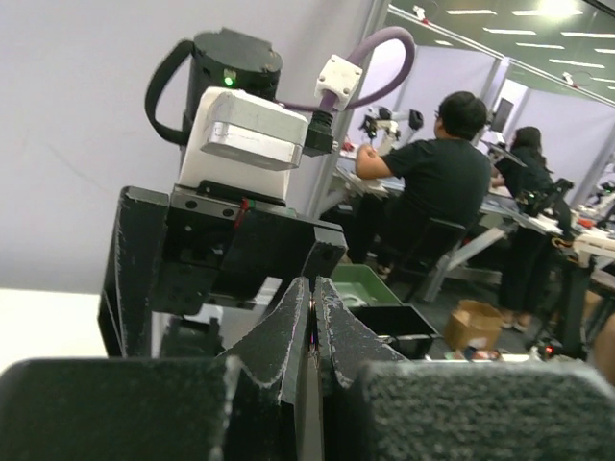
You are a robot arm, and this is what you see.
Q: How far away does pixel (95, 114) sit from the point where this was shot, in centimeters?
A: 69.3
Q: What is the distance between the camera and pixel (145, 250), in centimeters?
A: 20.8
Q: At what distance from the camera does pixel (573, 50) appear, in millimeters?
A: 3739
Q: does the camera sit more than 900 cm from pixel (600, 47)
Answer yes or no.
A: No.
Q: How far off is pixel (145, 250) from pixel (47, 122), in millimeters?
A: 608
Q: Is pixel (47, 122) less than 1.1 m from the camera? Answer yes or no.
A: Yes.
